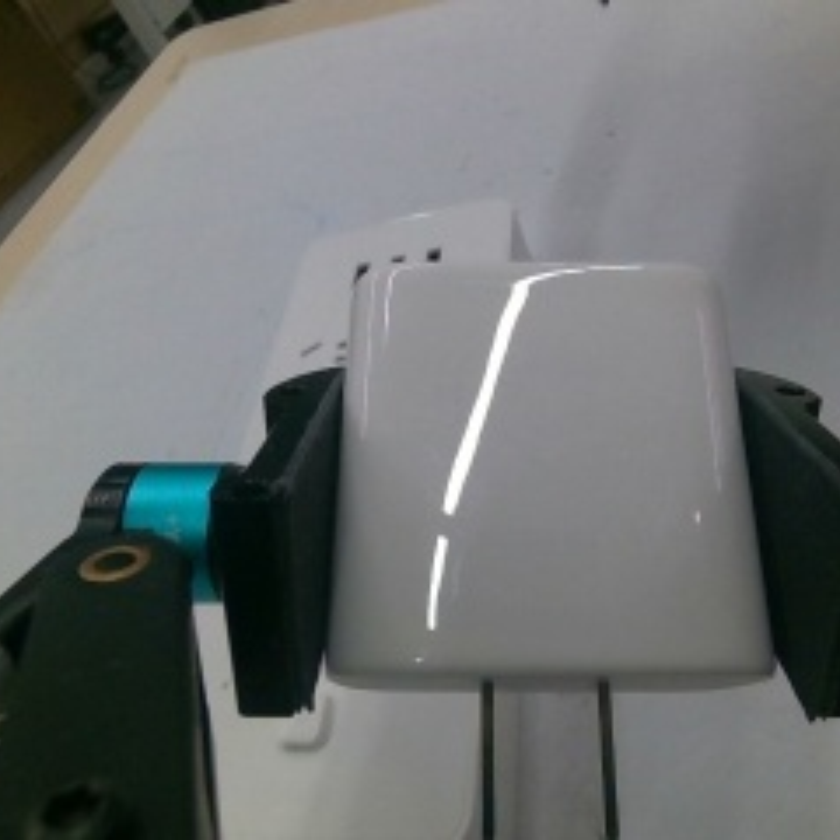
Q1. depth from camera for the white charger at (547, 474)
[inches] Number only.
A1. 3.4

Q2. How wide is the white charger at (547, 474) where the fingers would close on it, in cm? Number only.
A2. 4.6

